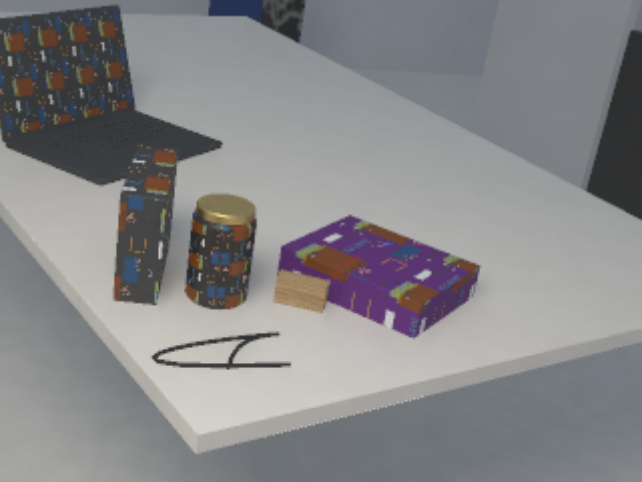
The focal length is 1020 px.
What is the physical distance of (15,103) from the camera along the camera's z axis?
188.0 cm

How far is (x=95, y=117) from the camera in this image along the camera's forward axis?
2051 mm

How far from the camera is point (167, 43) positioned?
9.025 feet

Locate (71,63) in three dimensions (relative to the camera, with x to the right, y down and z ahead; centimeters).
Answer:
(-48.1, -34.1, 199.1)

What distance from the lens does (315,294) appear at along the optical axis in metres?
1.454

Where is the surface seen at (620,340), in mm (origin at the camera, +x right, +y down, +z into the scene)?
(462, 153, 1560)

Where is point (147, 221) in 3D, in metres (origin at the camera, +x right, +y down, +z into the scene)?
(-0.230, -0.025, 1.360)

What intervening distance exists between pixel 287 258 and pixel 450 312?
0.839ft

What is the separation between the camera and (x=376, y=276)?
1472 millimetres

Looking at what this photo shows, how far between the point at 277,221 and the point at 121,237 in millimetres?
426

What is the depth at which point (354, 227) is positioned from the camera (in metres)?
1.626

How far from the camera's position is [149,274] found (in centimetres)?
139.1

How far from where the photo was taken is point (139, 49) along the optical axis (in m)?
2.649

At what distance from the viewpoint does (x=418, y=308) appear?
1.415 m
